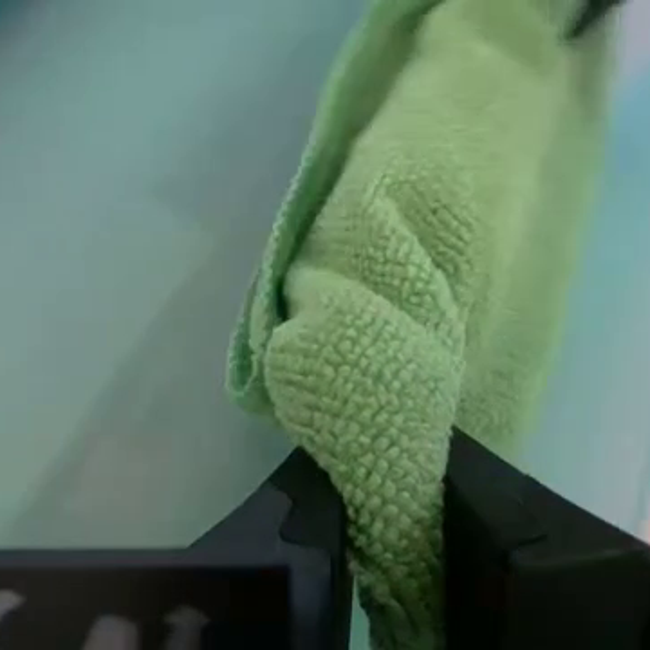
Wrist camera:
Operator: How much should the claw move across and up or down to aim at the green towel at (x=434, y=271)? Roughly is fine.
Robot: 1 cm to the right; 3 cm up
